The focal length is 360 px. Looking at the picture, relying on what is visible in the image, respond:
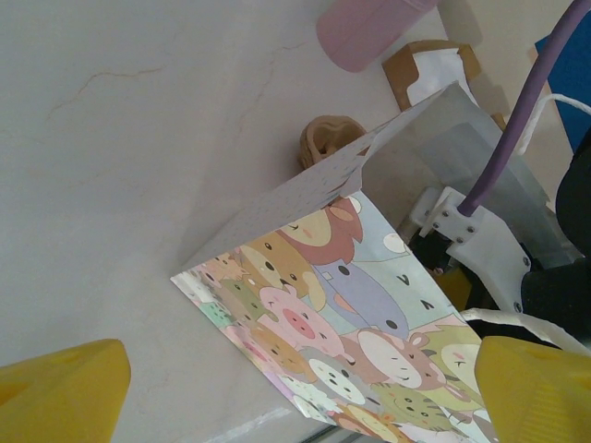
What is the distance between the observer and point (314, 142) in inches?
17.47

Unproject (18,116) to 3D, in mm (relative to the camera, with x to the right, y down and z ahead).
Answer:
(-242, -91, 314)

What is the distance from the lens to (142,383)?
315mm

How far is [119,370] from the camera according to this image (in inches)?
3.58

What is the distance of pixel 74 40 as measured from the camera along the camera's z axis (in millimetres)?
356

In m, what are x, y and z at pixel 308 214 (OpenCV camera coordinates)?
(0.006, -0.003, 0.163)

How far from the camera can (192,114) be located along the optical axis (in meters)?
0.404

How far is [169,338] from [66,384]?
0.931ft

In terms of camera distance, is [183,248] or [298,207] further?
[183,248]

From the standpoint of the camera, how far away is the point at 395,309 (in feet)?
0.560

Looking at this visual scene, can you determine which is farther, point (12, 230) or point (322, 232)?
point (12, 230)

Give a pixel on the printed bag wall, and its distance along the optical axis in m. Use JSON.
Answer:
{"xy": [351, 314], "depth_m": 0.196}

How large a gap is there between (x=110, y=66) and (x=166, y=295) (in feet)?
0.786

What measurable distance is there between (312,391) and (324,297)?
0.516 ft

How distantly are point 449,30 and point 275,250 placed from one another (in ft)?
2.782

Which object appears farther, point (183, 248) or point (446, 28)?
point (446, 28)

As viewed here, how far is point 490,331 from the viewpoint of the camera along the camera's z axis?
19.0 cm

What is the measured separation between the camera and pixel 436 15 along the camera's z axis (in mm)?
767
